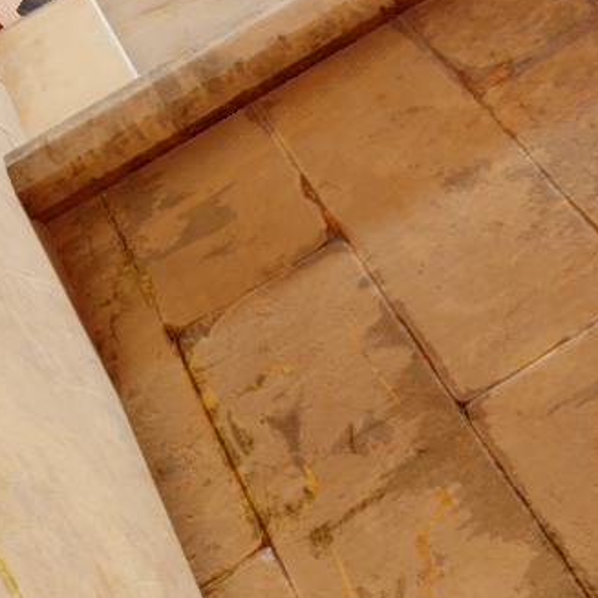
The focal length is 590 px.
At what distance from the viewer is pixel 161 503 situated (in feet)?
6.10

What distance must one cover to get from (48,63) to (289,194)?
168 centimetres

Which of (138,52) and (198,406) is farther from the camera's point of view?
(138,52)

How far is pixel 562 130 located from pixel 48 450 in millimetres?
1859

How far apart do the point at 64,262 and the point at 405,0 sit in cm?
163

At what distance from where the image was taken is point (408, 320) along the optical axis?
6.12 ft

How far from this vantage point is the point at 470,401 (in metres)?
1.69

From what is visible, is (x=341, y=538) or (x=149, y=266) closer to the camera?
(x=341, y=538)

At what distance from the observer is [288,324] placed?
6.55 ft

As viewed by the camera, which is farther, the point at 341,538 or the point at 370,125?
the point at 370,125

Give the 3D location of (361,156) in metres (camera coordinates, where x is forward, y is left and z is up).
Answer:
(2.20, -0.24, 0.51)

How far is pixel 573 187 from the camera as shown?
1.88 metres

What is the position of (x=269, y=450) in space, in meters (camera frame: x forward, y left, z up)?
(1.83, 0.08, -0.48)

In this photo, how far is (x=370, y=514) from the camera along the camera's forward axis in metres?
1.65

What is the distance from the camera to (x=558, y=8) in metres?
2.21

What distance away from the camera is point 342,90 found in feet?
7.72

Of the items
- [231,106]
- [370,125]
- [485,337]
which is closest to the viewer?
[485,337]

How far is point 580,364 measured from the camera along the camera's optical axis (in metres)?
1.63

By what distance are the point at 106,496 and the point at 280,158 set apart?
52.4 inches

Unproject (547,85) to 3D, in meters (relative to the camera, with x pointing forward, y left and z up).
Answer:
(2.08, -0.91, 0.77)

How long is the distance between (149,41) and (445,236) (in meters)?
1.96

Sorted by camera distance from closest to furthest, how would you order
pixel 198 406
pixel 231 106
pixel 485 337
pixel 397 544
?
1. pixel 397 544
2. pixel 485 337
3. pixel 198 406
4. pixel 231 106

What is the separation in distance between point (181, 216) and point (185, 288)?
0.30 metres
